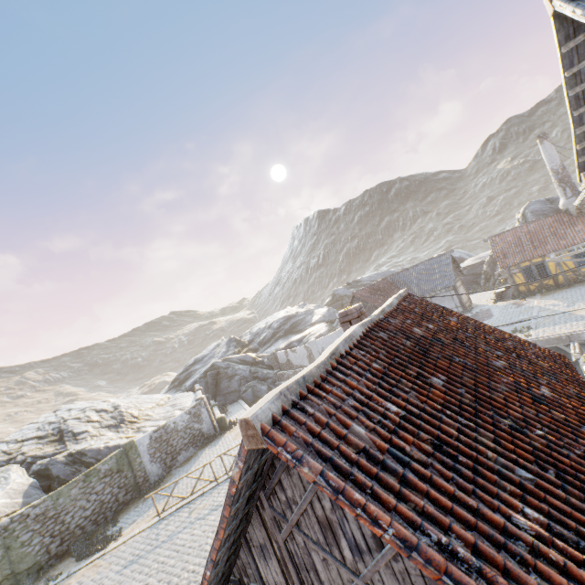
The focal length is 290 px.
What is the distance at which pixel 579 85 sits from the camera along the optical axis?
5562mm

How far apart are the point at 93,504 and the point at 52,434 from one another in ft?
36.2

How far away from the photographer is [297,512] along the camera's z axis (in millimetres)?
3688

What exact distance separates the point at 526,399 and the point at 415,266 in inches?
1153

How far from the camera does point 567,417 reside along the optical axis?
15.6ft

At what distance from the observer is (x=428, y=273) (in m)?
30.5

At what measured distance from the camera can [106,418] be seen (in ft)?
83.8

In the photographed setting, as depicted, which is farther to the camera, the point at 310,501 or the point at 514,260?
the point at 514,260

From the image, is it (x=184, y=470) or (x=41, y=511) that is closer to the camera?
(x=41, y=511)

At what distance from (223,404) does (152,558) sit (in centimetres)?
2008

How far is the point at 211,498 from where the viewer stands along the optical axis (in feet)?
46.1

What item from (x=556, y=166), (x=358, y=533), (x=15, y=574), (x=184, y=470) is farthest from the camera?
(x=556, y=166)

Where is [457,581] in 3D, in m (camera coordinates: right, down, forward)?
(1.20, 2.10, 2.12)

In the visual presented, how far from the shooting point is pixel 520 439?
3.87 metres

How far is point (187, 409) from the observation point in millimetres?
22000

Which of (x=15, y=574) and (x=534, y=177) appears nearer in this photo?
(x=15, y=574)

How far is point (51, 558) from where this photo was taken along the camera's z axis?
14.1 metres

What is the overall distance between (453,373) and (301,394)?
10.1ft

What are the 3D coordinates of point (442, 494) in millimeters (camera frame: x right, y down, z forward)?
(1439, 1929, 2799)

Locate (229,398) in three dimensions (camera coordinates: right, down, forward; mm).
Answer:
(-6813, 11488, 31828)

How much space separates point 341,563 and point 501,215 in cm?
9075

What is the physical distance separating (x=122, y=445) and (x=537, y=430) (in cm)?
2099

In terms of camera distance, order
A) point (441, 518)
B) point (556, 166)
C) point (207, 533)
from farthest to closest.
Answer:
1. point (556, 166)
2. point (207, 533)
3. point (441, 518)
